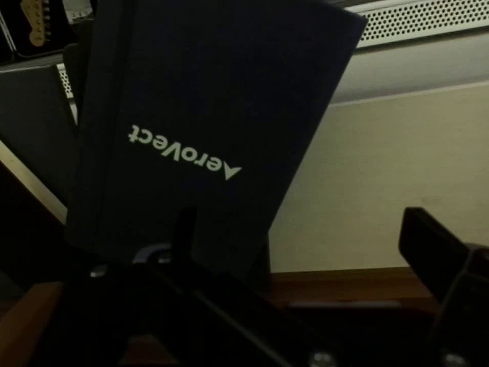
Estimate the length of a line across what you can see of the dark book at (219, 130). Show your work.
Physical span ≈ 14.3 cm
Endpoints: (81, 111), (309, 143)
Span in pixels = sqrt((309 - 81)^2 + (143 - 111)^2) = 230 px
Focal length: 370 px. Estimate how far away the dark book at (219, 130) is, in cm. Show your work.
Depth = focal length * physical span / span in pixels = 370 * 14.3 / 230 = 23.0 cm
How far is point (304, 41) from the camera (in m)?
0.201
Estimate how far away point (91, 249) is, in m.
0.282
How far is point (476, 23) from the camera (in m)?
0.385
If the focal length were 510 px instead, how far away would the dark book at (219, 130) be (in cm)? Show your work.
Depth = focal length * physical span / span in pixels = 510 * 14.3 / 230 = 31.7 cm
